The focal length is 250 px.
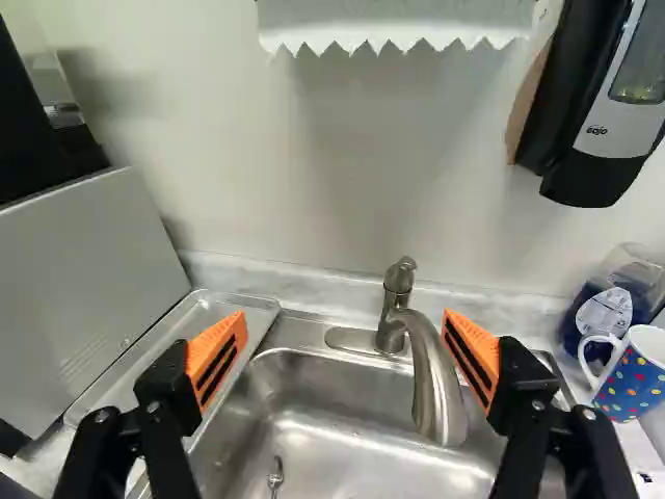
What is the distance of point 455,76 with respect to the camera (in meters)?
0.330

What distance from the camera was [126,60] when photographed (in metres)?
0.404

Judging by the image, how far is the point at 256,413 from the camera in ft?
1.637

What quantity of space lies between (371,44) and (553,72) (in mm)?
261

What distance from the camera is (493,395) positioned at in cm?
11.8

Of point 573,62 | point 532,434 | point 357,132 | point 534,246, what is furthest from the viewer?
point 534,246

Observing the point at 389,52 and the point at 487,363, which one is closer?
the point at 487,363

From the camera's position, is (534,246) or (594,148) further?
(534,246)

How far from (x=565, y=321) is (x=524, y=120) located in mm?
371

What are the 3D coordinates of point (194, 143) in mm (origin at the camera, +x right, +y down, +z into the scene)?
(-279, -219, 465)

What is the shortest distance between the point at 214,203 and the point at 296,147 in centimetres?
23.2

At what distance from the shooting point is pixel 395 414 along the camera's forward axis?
1.669 feet

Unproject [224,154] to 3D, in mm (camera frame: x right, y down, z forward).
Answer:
(-220, -198, 464)

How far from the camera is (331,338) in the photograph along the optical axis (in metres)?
0.518

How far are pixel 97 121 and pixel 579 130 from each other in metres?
0.790

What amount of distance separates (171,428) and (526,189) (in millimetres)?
492

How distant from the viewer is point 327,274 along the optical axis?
1.807 ft

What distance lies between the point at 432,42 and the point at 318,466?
679mm

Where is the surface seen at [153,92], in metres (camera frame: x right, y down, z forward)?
(-0.333, -0.295, 0.427)

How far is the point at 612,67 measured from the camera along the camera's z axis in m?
0.223

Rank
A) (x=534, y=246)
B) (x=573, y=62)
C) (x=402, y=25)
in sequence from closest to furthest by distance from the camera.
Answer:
(x=402, y=25) < (x=573, y=62) < (x=534, y=246)

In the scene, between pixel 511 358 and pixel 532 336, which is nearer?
pixel 511 358

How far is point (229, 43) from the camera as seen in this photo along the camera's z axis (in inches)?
14.31
